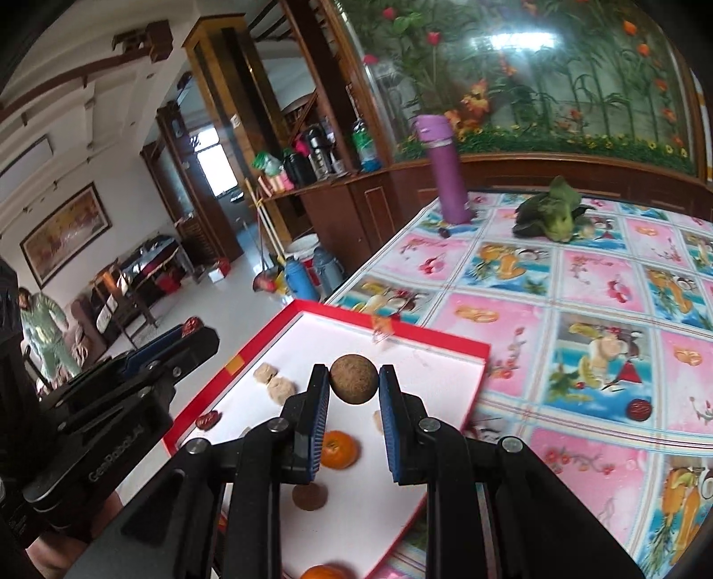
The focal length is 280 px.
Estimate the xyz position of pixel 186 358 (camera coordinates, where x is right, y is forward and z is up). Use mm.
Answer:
(-86, 121, -30)

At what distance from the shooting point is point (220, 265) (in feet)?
10.046

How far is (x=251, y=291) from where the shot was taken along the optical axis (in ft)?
7.946

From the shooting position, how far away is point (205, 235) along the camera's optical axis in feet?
10.866

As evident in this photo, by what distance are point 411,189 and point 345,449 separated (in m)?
1.411

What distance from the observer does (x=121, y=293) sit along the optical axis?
7.473 ft

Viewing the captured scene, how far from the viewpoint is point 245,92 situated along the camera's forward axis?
1516 millimetres

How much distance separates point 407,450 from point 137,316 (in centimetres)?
413.0

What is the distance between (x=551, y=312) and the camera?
9.93 inches

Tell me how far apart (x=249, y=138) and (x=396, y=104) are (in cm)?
112.1

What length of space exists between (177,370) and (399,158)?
150.5cm

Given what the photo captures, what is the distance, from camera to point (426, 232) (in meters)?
0.501

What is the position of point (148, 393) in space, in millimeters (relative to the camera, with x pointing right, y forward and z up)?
(-78, 79, -35)

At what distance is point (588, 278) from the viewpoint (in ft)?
0.864

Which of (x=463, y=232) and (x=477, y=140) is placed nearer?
(x=463, y=232)

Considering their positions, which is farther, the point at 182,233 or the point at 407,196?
the point at 182,233

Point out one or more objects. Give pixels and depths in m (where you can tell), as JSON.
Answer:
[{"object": "tangerine", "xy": [339, 448], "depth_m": 0.186}, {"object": "leafy green vegetable", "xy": [553, 214], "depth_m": 0.319}, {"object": "round brown fruit", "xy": [354, 379], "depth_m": 0.113}, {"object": "person", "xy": [45, 330]}, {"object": "purple bottle", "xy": [446, 178], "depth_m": 0.456}]

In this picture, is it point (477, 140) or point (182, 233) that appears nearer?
point (477, 140)
